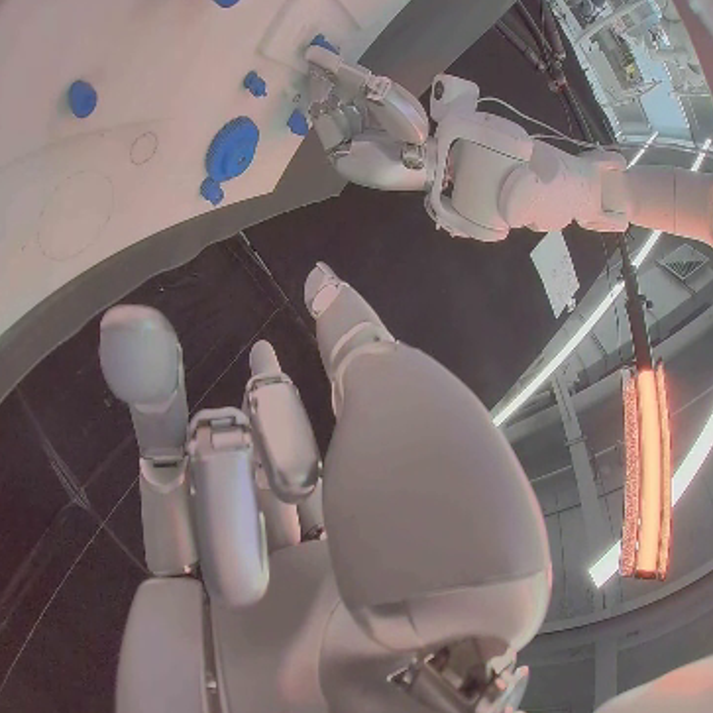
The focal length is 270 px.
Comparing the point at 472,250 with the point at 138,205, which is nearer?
the point at 138,205

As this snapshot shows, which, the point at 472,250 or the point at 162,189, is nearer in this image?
the point at 162,189

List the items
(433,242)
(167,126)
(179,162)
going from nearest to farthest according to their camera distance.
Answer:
(167,126) < (179,162) < (433,242)

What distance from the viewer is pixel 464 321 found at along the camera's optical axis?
42.73 inches

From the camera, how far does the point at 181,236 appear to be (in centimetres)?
26.4

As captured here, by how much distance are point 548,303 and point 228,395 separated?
137.8 centimetres

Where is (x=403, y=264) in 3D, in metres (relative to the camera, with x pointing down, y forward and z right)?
(-0.290, 1.011, 0.184)

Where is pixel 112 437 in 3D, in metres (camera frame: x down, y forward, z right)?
(0.152, 0.484, -0.615)

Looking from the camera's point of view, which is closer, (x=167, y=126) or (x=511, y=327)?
(x=167, y=126)

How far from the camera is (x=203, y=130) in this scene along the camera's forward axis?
17.5cm

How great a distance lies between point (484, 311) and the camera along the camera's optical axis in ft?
3.53

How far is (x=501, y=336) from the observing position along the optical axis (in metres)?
1.11

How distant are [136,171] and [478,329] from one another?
1183 millimetres

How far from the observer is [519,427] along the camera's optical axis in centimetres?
267.8

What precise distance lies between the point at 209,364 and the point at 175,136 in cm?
65.7

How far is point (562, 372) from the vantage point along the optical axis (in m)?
2.65

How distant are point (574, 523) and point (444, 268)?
9.183ft

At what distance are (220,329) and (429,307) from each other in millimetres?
785

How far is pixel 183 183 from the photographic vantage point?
204 millimetres

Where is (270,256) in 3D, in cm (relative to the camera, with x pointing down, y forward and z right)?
(-30.6, 94.6, -32.3)

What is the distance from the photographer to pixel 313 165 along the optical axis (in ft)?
1.48

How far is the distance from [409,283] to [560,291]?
0.78 meters

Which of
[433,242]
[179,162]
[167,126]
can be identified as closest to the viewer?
[167,126]
